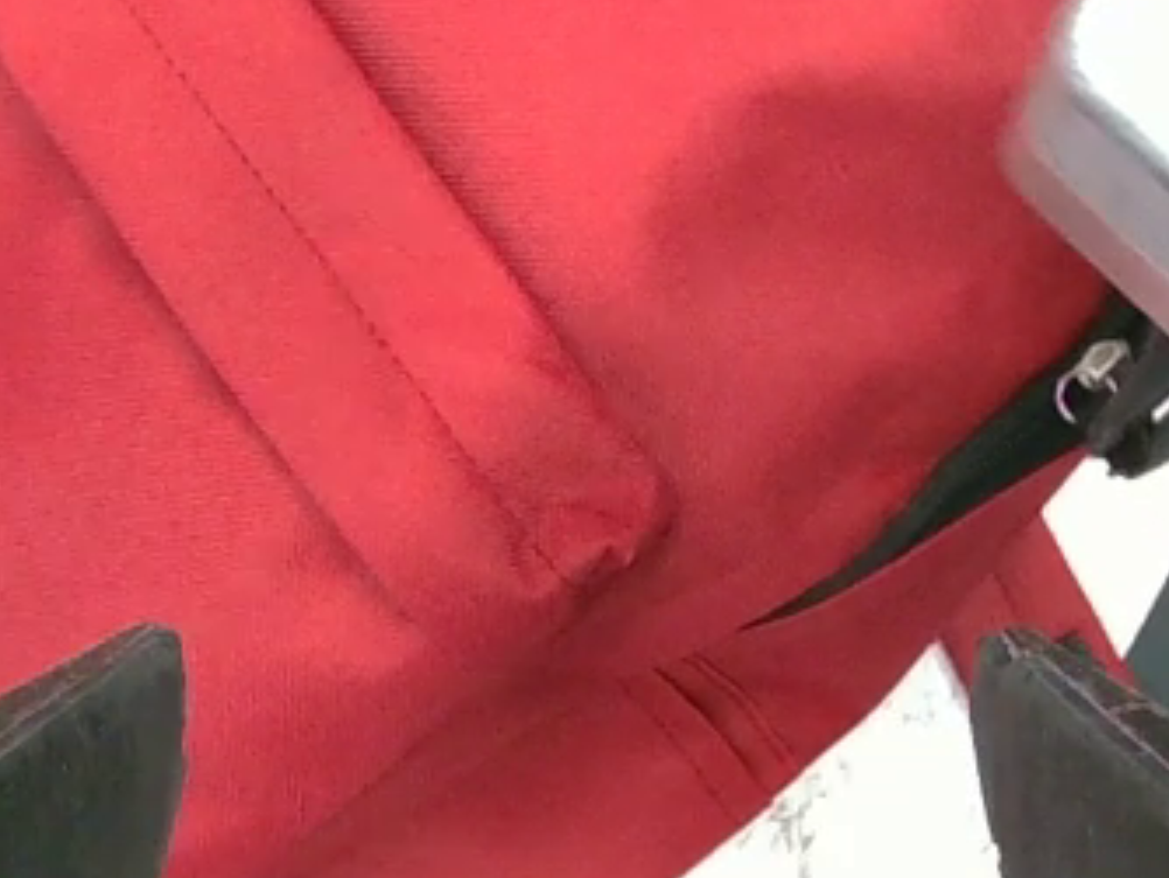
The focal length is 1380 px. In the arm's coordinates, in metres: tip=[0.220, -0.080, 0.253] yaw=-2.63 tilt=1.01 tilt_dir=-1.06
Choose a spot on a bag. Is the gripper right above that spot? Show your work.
Bag: pixel (386, 162)
Where the gripper would land: (610, 671)
Gap right in the picture ≈ -0.040 m
Gap up in the picture ≈ 0.094 m
Picture right, in the arm's axes = (cos(yaw), sin(yaw)) = (cos(-2.63), sin(-2.63)) = (-0.872, -0.490)
Picture up, in the arm's axes = (-sin(yaw), cos(yaw)) = (0.490, -0.872)
Move = gap right * picture right + gap up * picture up = -0.040 * (-0.872, -0.490) + 0.094 * (0.490, -0.872) = (0.081, -0.062) m
New position = tip + move = (0.220, -0.080) + (0.081, -0.062) = (0.301, -0.142) m
Distance to move = sqrt(0.081^2 + (-0.062)^2) = 0.102 m
Lined up (within 0.02 m)? 0.102 >= 0.02, so no
